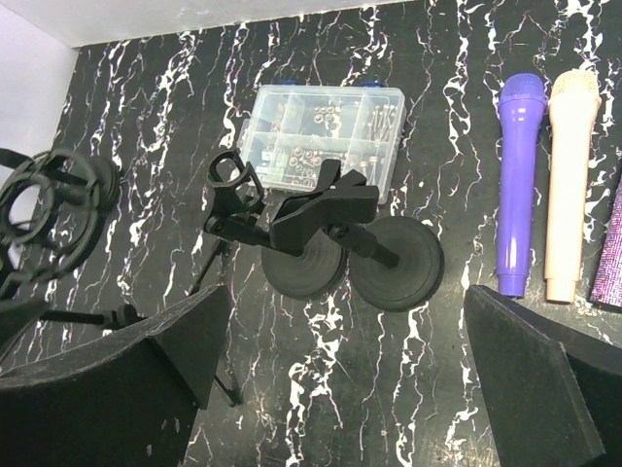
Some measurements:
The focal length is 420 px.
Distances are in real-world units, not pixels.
The spot at pixel 482,81 lies at a distance from the spot at pixel 558,294 of about 26 centimetres.
The estimated distance from the spot at pixel 597,350 to the spot at pixel 419,343 is 39 centimetres.
Between the spot at pixel 93,204 and the spot at pixel 558,294, the one more in the foreground is the spot at pixel 558,294.
The distance from the camera to the spot at pixel 482,81 is 48 centimetres.
In the depth comparison of the spot at pixel 597,350 and the spot at pixel 468,368, the closer one is the spot at pixel 597,350.
Between the spot at pixel 587,399 and the spot at pixel 419,343, the one closer to the camera is the spot at pixel 587,399.
